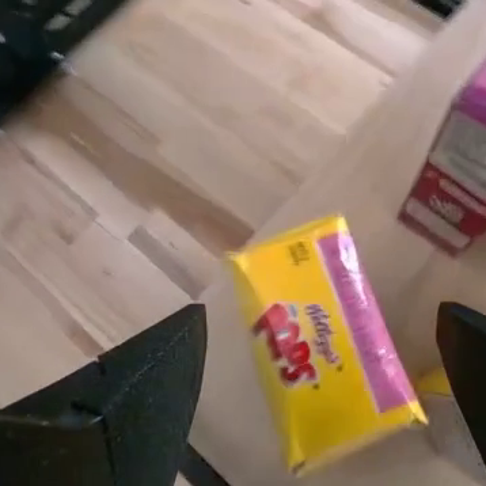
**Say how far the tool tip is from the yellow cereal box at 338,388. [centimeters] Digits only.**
2.8

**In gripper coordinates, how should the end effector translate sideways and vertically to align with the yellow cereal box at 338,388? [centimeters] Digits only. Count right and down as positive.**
0.5, 2.7

